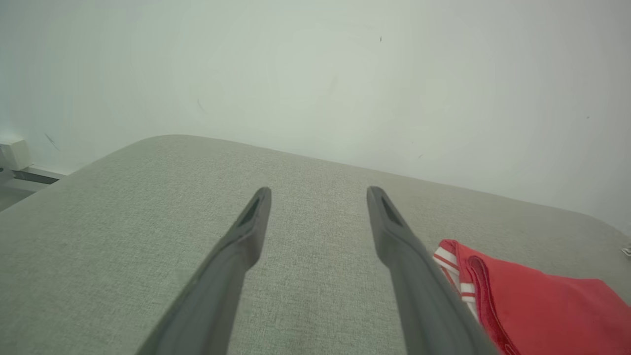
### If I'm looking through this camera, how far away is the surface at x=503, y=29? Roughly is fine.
478 mm

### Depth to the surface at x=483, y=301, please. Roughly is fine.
204 mm

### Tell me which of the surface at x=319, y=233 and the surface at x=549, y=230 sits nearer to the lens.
the surface at x=319, y=233

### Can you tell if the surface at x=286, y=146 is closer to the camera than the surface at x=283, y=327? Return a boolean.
false

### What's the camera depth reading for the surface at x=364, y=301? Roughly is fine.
208 mm

